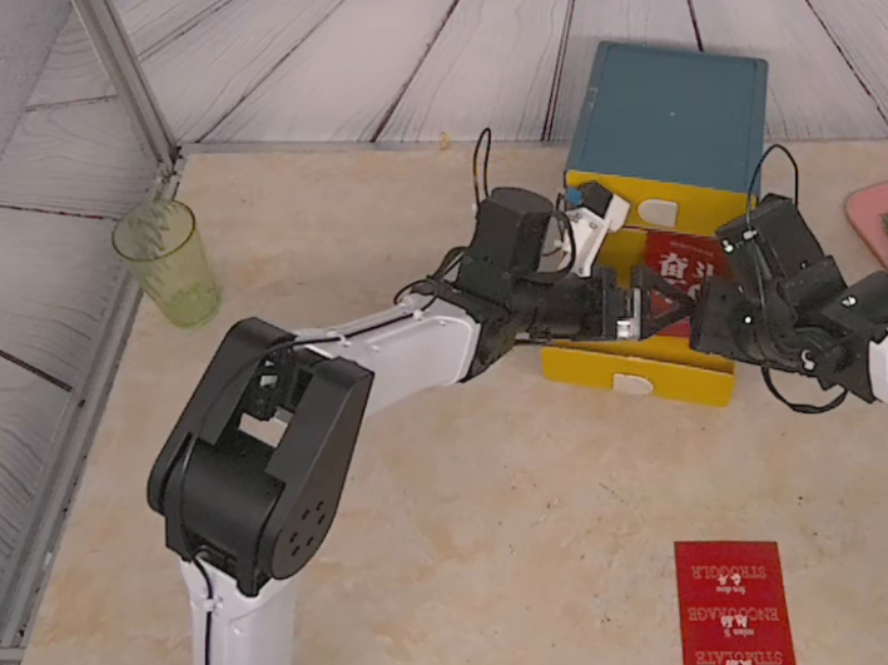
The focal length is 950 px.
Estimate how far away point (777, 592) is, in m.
0.866
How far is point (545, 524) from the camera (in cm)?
91.4
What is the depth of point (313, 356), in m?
0.568
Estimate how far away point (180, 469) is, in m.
0.538
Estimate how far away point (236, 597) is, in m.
0.548
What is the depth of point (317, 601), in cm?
86.5
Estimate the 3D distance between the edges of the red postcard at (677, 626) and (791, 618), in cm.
10.3
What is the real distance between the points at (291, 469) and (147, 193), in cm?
85.2
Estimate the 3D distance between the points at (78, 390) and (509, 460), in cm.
50.5
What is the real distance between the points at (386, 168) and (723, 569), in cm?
64.1
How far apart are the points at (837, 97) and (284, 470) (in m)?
0.915
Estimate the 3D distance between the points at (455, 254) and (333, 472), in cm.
28.4
